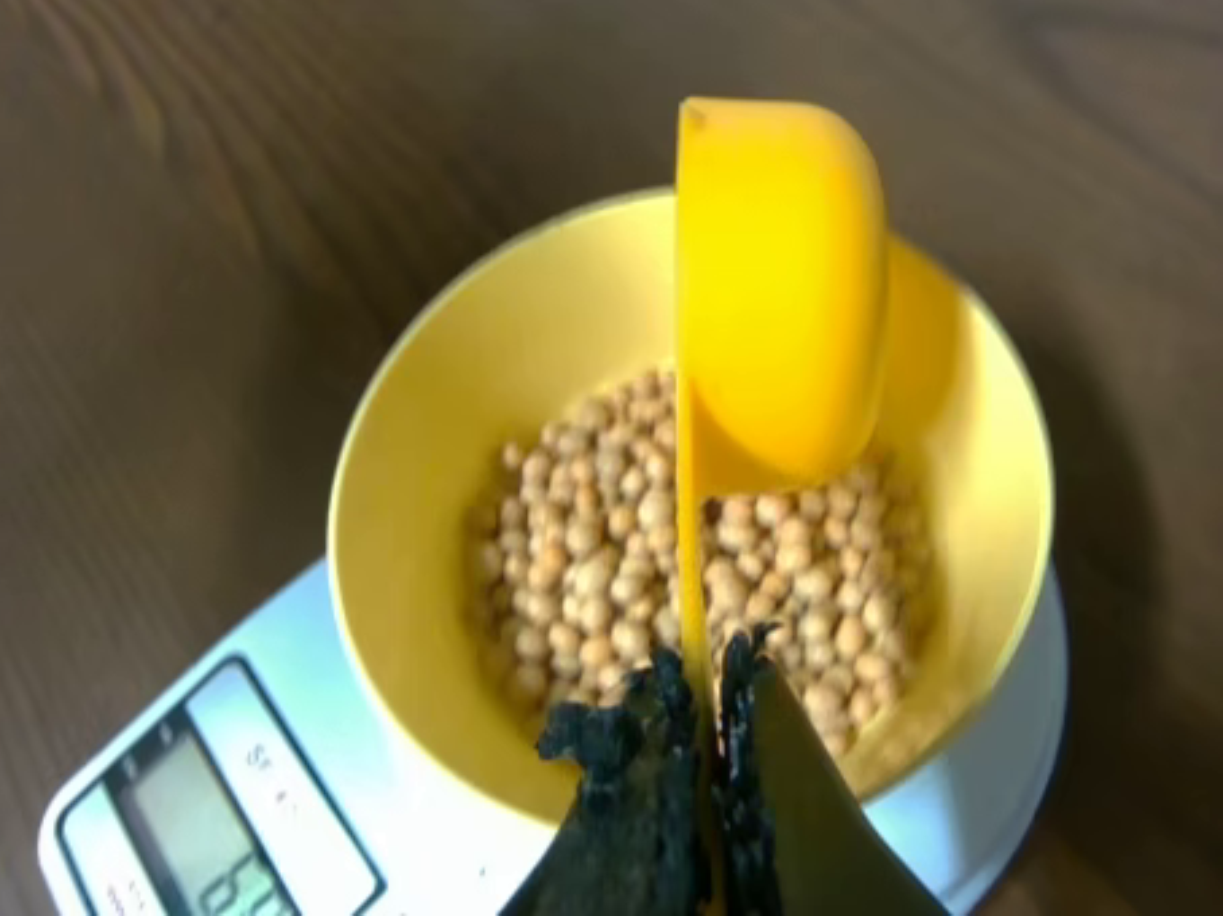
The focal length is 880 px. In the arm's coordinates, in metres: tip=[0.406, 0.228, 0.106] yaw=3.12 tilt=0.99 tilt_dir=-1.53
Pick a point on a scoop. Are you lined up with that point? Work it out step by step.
Scoop: pixel (777, 286)
Going straight down, the gripper lands at: (730, 861)
Error right in the image ≈ 0.013 m
Error up in the image ≈ 0.052 m
Image right, in the arm's axes = (cos(yaw), sin(yaw)) = (cos(3.12), sin(3.12)) = (-1.000, 0.022)
Image up, in the arm's axes = (-sin(yaw), cos(yaw)) = (-0.022, -1.000)
Move = error right × image right + error up × image up = 0.013 × (-1.000, 0.022) + 0.052 × (-0.022, -1.000) = (-0.014, -0.052) m
Goal = tip + move = (0.406, 0.228) + (-0.014, -0.052) = (0.392, 0.176) m
Length of the move = √((-0.014)² + (-0.052)²) = 0.054 m
Lined up (within 0.02 m)? 0.054 ≥ 0.02, so no
